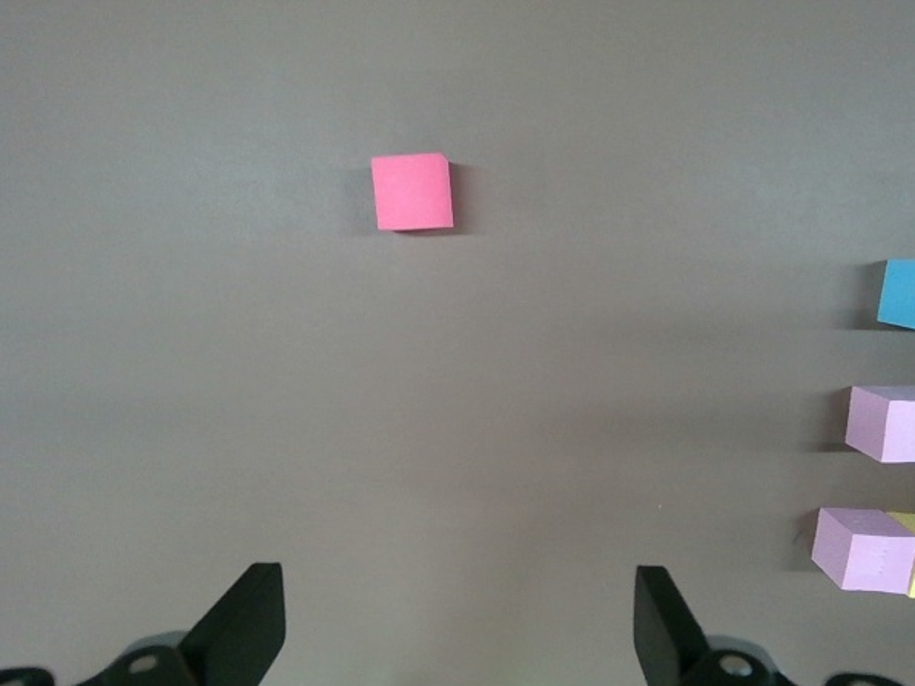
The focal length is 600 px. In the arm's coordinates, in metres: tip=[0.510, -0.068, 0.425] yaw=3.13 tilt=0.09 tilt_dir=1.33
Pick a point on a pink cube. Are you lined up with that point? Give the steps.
Pink cube: pixel (410, 183)
Where the gripper would land: (494, 360)
Error right in the picture ~ -0.065 m
Error up in the picture ~ 0.162 m
Picture right, in the arm's axes = (cos(yaw), sin(yaw)) = (cos(3.13), sin(3.13)) = (-1.000, 0.012)
Picture up, in the arm's axes = (-sin(yaw), cos(yaw)) = (-0.012, -1.000)
Move = error right * picture right + error up * picture up = -0.065 * (-1.000, 0.012) + 0.162 * (-0.012, -1.000) = (0.063, -0.163) m
Target = tip + move = (0.510, -0.068) + (0.063, -0.163) = (0.573, -0.231) m
Distance to move = sqrt(0.063**2 + (-0.163)**2) = 0.175 m
Lined up (within 0.02 m)? 0.175 >= 0.02, so no
